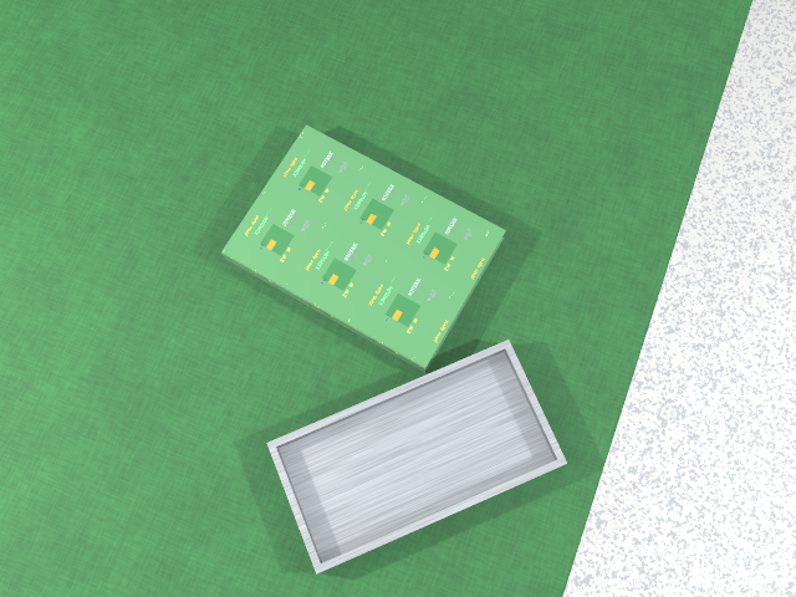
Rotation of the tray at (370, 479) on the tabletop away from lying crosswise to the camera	23 degrees
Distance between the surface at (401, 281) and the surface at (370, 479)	7.3 inches
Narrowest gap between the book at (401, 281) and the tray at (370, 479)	0.2 inches
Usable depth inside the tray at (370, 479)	0.6 inches
